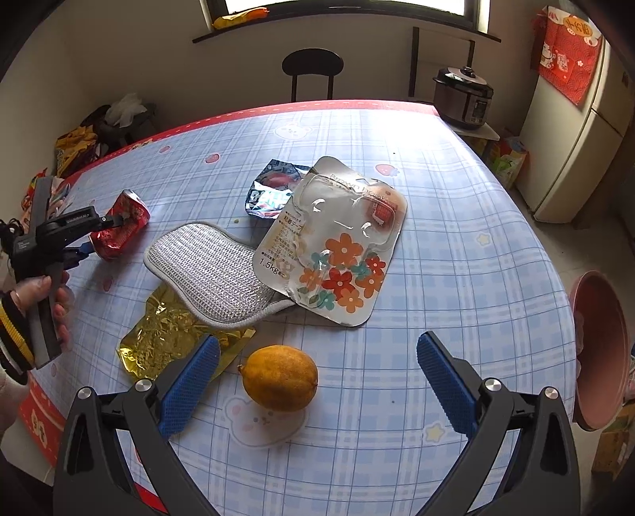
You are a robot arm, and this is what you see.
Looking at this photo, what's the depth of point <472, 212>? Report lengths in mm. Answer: Roughly 230 mm.
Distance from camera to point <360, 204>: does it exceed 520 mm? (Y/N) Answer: N.
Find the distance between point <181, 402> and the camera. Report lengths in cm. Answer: Roughly 6.9 cm.
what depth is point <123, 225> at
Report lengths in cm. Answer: Roughly 25.8 cm.
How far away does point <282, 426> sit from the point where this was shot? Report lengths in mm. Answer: Roughly 159 mm.
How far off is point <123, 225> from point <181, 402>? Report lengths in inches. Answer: Roughly 12.1 in.
